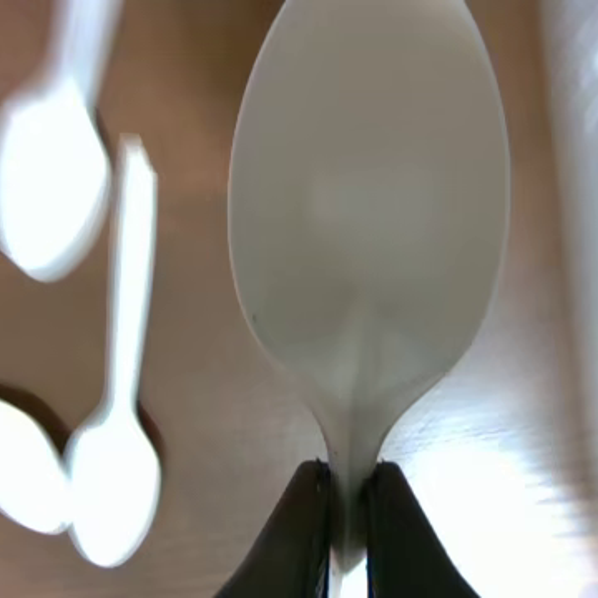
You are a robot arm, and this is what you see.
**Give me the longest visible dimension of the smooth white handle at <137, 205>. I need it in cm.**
Roughly 11.2cm.

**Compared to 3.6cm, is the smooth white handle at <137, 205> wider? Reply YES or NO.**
NO.

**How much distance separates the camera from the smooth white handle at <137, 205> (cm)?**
Approximately 21.9cm.

